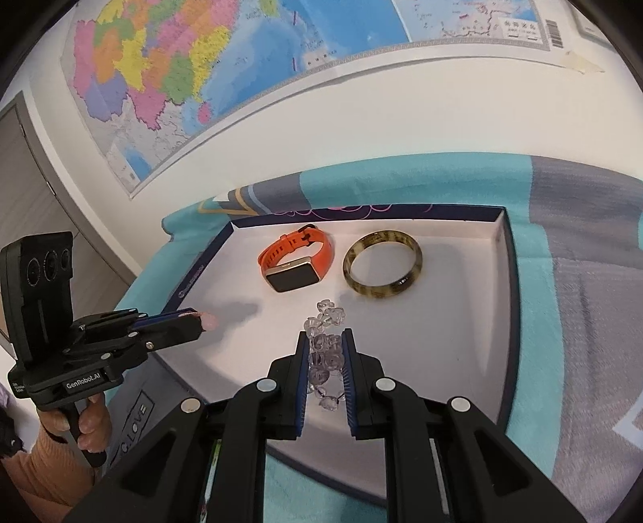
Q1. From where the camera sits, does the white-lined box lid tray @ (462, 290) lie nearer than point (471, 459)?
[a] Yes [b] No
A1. [b]

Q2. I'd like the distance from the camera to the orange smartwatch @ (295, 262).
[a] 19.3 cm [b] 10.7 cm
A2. [a]

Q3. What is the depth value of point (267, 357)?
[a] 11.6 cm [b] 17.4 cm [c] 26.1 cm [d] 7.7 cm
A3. [b]

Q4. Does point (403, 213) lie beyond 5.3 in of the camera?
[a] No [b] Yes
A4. [b]

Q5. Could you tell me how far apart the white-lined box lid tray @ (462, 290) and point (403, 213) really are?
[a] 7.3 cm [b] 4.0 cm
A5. [a]

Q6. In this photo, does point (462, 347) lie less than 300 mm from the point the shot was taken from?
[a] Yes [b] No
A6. [a]

